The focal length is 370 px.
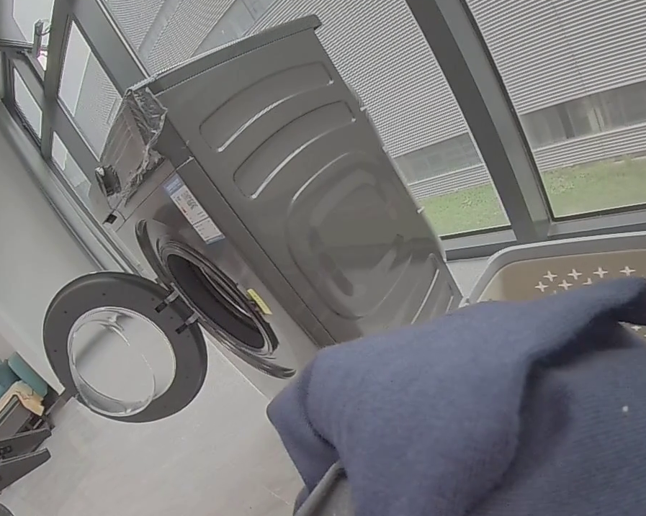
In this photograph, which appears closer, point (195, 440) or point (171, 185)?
point (171, 185)

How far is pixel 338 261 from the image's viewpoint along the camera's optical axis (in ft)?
2.08

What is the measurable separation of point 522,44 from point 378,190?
1.841 feet

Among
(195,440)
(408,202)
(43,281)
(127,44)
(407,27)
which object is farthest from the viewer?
(43,281)

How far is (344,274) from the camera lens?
2.098ft

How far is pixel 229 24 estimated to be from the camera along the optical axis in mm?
1258

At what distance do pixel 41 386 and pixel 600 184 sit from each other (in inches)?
168.79

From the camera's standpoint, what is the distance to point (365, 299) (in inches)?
26.11

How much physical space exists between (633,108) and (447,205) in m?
0.66

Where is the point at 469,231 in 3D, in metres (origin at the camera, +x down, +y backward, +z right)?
(-0.096, -1.250, 0.515)

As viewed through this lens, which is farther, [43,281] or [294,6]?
[43,281]

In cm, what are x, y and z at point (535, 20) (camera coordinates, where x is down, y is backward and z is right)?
(-58.2, -71.7, 49.2)

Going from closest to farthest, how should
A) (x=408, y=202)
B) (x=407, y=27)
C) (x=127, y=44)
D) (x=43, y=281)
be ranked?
(x=408, y=202), (x=407, y=27), (x=127, y=44), (x=43, y=281)

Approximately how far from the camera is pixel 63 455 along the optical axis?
2017mm

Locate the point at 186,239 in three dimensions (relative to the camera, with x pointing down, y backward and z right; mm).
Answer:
(-31, -616, -227)

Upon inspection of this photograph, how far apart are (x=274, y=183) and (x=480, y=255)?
860 millimetres

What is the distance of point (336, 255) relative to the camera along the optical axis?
0.63 metres

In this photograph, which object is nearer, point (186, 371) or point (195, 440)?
point (186, 371)

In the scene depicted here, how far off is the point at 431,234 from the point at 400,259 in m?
0.13

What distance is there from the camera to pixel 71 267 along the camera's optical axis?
12.831ft

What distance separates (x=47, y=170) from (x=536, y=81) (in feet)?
15.40

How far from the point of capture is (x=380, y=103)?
112.4cm

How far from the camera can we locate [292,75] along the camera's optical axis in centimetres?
60.9
